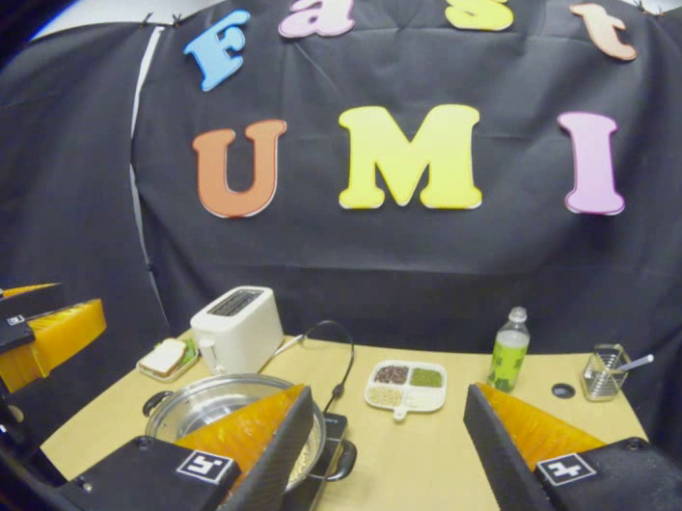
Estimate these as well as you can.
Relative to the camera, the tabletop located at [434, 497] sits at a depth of 12in.
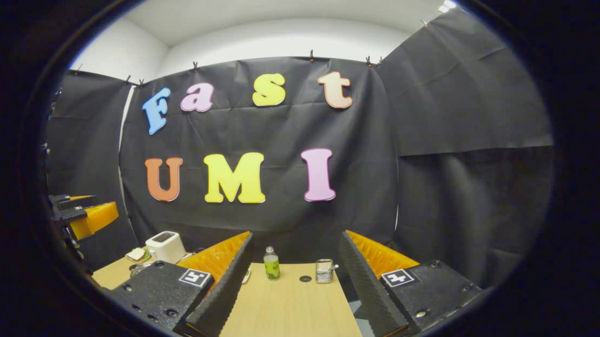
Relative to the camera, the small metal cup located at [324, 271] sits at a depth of 24in.
